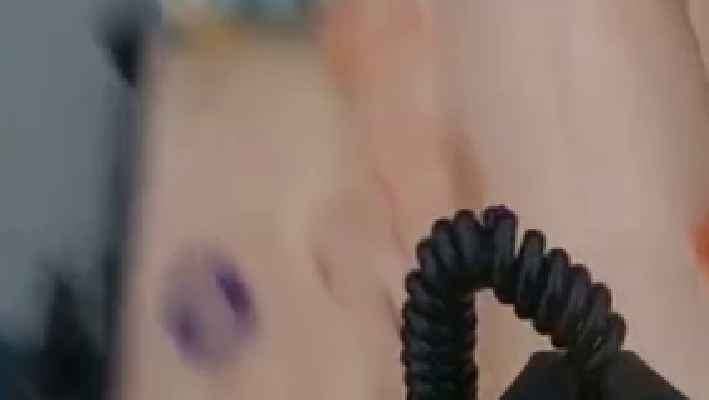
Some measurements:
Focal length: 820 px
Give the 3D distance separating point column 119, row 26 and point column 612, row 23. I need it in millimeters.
Approx. 338 mm.

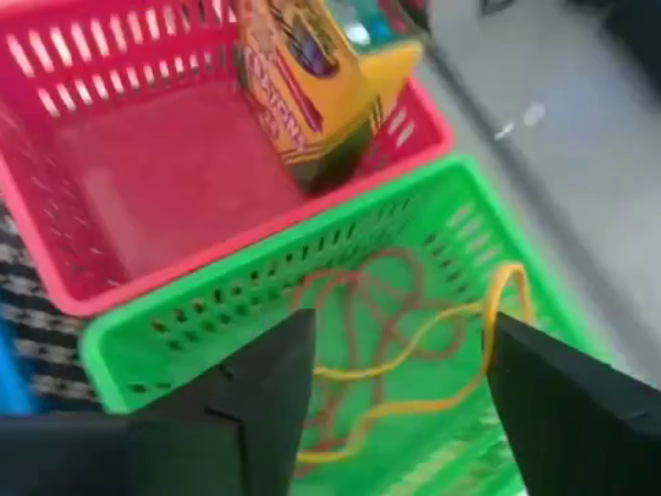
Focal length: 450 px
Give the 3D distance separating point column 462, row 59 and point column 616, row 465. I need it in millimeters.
Approx. 1808 mm.

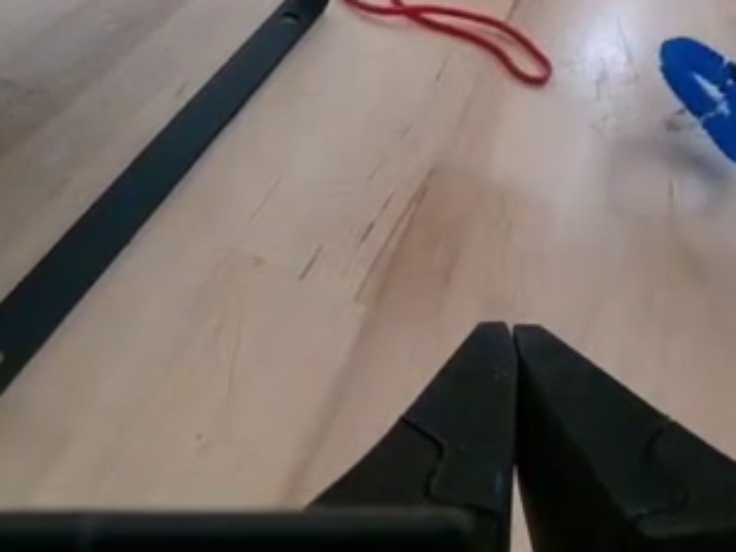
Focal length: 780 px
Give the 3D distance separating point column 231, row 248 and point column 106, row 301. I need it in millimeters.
Approx. 37 mm.

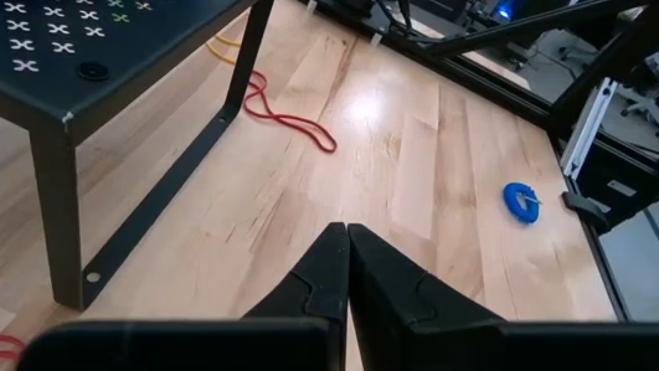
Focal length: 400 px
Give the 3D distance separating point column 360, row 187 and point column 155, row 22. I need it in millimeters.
Approx. 235 mm.

